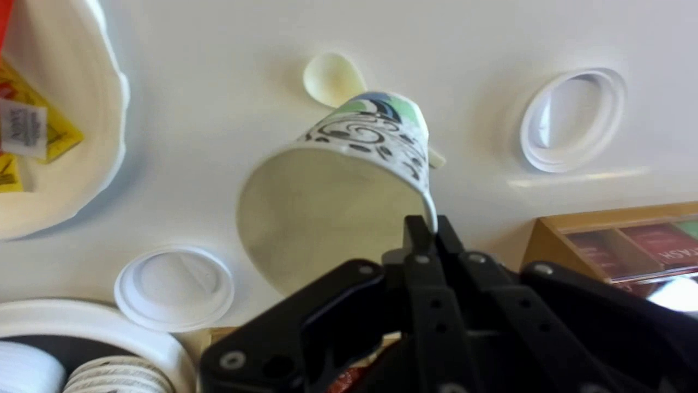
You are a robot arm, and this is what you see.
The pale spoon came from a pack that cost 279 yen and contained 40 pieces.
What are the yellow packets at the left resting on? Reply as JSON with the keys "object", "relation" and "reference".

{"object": "yellow packets", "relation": "on", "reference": "white plate"}

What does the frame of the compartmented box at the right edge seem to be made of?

Wood

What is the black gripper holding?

A patterned paper cup

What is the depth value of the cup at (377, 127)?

roughly 0.183 m

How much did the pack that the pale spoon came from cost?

The pack cost 279 yen.

